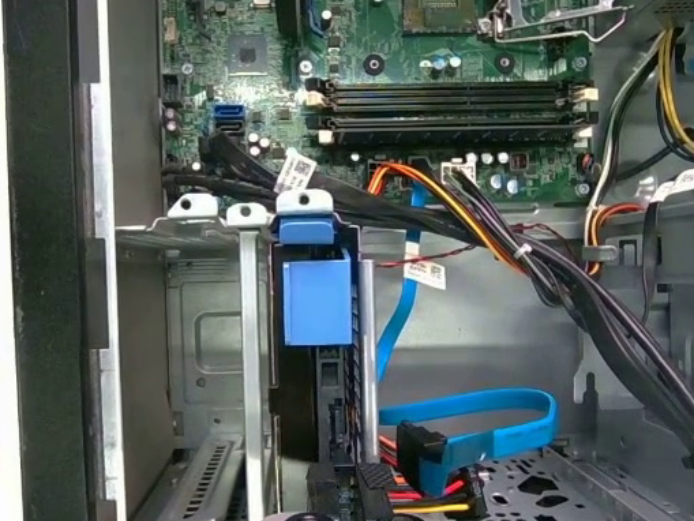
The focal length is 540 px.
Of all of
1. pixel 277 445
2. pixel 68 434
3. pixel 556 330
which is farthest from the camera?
pixel 556 330

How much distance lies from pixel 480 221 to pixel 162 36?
0.21 meters

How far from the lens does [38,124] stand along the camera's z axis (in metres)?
0.15

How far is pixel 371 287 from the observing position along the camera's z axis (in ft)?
0.61

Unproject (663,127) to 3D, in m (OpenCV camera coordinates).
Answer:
(0.173, -0.072, 0.307)

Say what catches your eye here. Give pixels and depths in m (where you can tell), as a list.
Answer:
- blue data cable (480, 416)
- disk (318, 298): 0.170 m
- metal drive cage (205, 343): 0.318 m

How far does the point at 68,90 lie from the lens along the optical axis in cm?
14.8

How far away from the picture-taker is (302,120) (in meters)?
0.31

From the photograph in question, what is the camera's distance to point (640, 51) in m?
0.34

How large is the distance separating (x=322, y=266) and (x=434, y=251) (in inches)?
4.81

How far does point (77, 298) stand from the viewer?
0.15 m

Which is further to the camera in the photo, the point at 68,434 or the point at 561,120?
the point at 561,120

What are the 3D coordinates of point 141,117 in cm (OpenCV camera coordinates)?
(-10.0, -6.9, 25.8)

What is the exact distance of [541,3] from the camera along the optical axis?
32.6 centimetres

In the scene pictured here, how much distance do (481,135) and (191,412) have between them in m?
0.23

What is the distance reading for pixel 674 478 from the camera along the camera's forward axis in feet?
0.86

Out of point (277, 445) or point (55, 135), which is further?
point (277, 445)

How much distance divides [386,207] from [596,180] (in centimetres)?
14.6
